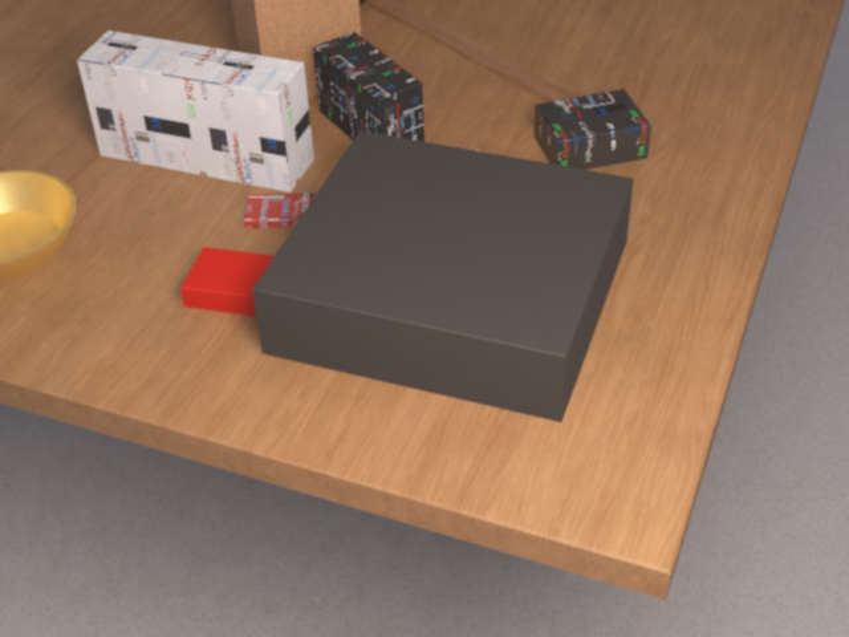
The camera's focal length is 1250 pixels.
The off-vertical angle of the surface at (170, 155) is 0 degrees.
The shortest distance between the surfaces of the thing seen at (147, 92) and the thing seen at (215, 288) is 10 cm.
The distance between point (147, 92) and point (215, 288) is 20 cm.
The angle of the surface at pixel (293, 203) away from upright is 90 degrees.
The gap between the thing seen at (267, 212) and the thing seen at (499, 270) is 2 cm.
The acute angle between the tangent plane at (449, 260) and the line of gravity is 90 degrees.
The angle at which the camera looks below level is 42 degrees.
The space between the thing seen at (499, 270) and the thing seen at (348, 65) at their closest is 4 cm.
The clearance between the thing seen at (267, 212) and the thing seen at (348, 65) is 7 cm.
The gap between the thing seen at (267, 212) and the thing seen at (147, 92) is 1 cm.
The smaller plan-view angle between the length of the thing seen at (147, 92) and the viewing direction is 69 degrees.
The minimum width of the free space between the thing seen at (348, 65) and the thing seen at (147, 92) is 4 cm.
